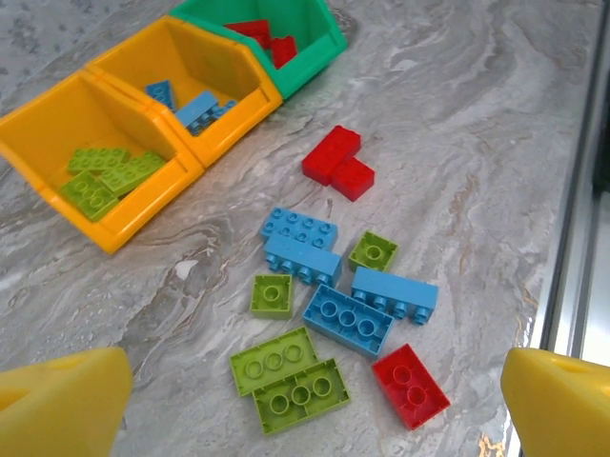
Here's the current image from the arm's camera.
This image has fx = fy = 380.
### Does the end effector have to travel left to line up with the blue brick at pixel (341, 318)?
No

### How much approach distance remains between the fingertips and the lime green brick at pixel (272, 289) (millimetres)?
188 millimetres

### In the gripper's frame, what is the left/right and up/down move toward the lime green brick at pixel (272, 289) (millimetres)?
34 millimetres left, 106 millimetres down

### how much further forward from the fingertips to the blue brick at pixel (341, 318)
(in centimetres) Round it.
16 centimetres

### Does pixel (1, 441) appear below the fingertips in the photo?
Yes

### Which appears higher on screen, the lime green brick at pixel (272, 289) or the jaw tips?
The lime green brick at pixel (272, 289)

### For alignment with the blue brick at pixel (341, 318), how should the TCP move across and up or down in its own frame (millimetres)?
22 millimetres right, 117 millimetres down

